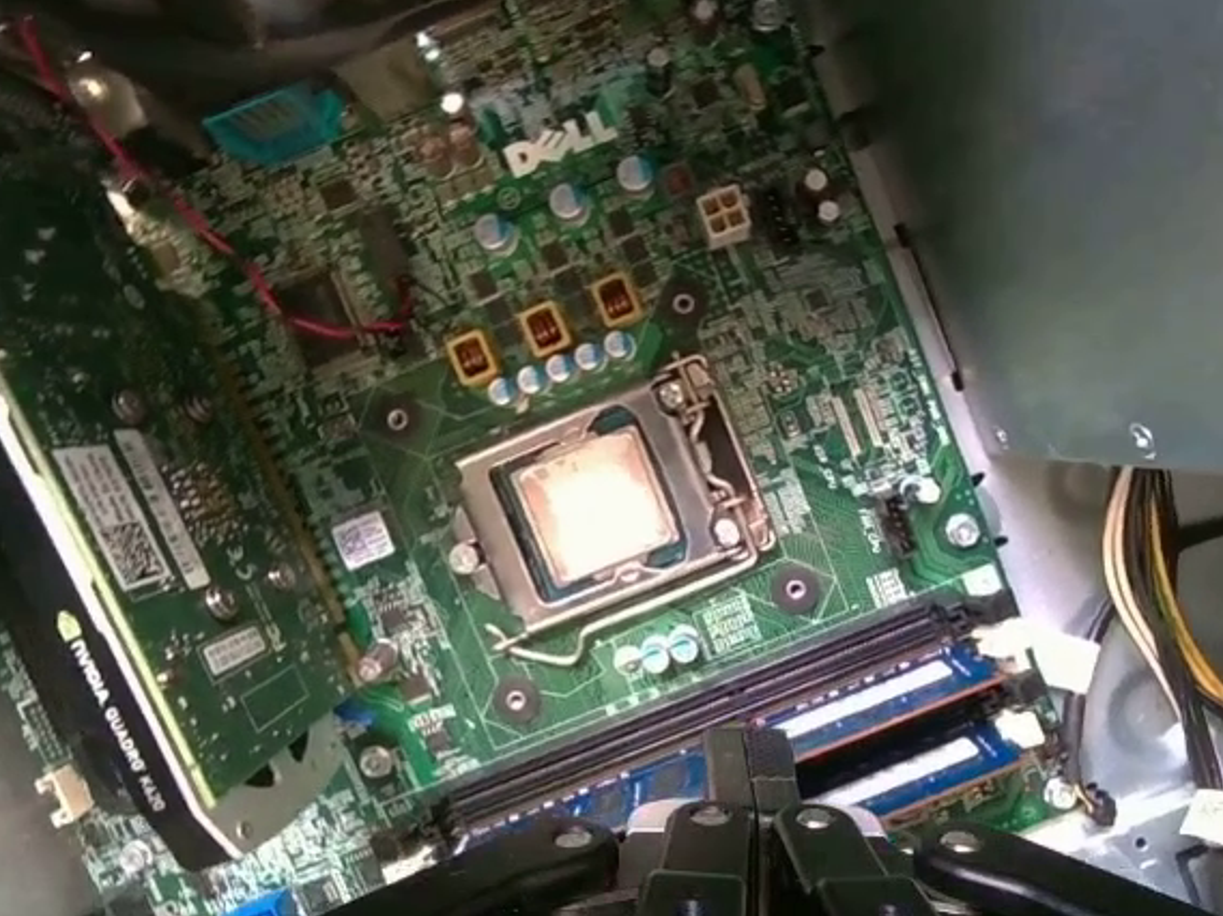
how wide the CPU socket is? In cm, please. 5.1 centimeters
Length of the CPU socket (longest side)? In cm, please. 7.3 centimeters
Could you tell me how far apart the graphics card at (138, 557) and the grey power-supply box at (1103, 188) really are? In cm, please. 16.9 centimeters
Which is at a greater distance from the camera, the grey power-supply box or the CPU socket? the CPU socket
